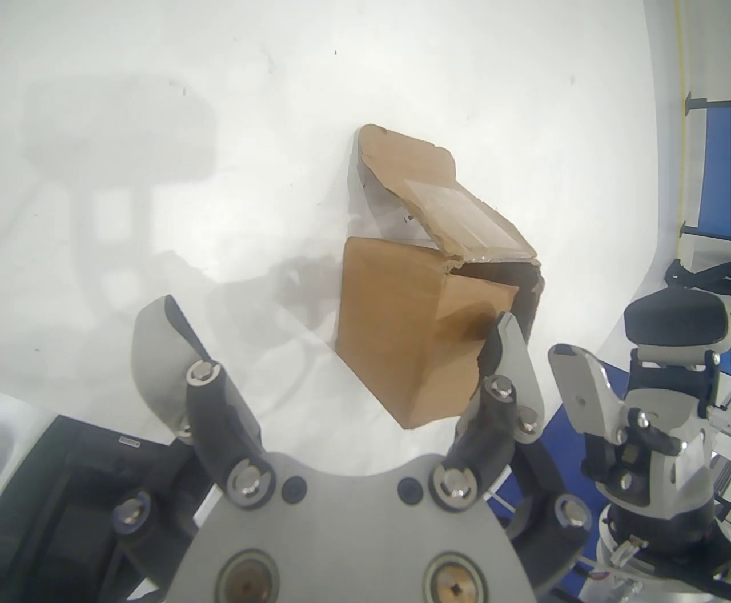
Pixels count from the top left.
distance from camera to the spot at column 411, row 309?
0.128 m.
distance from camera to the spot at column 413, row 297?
0.126 m.
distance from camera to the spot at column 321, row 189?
0.153 m.
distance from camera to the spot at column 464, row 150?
0.191 m.
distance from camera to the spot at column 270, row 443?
0.196 m.
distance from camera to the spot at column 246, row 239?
0.142 m.
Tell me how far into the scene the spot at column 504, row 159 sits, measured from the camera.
0.213 m.
